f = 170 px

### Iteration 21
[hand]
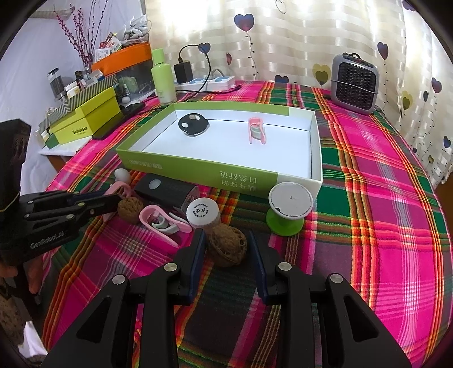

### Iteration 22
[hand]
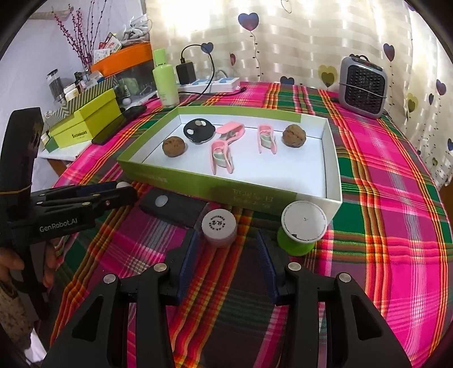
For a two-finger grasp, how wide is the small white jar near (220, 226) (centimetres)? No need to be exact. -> Roughly 3 centimetres
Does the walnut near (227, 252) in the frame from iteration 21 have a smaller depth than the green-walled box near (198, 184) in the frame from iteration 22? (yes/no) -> Yes
